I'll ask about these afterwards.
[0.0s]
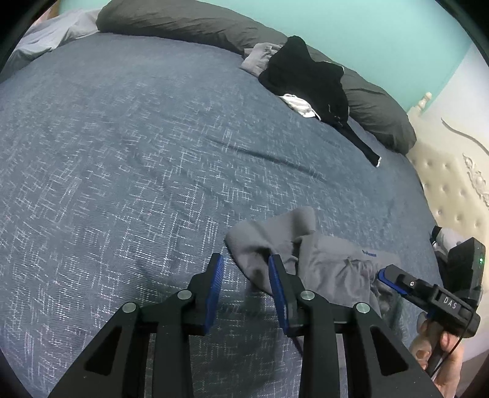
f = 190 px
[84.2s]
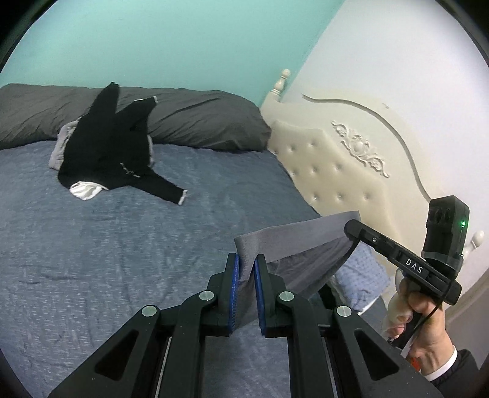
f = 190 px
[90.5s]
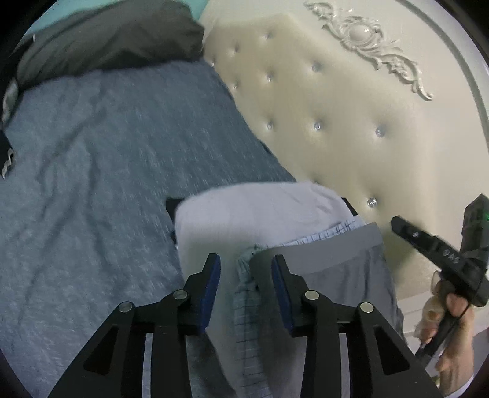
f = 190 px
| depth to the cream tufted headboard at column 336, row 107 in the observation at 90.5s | 12.4in |
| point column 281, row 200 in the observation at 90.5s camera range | 8.6in |
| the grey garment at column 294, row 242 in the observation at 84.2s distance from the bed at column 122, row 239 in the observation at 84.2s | 17.6in |
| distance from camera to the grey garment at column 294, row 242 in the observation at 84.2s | 6.1in |
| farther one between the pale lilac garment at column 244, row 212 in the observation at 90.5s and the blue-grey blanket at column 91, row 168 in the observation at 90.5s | the blue-grey blanket |
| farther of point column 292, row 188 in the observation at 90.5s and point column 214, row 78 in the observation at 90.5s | point column 214, row 78 in the observation at 90.5s |
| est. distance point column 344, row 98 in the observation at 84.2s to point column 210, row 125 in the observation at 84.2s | 26.3in |
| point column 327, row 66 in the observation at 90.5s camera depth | 11.5in |
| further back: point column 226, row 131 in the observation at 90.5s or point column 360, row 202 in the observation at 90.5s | point column 226, row 131 in the observation at 90.5s |
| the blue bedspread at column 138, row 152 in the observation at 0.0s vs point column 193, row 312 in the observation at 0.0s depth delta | 3.8in |
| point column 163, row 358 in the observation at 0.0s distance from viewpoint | 1.6in |
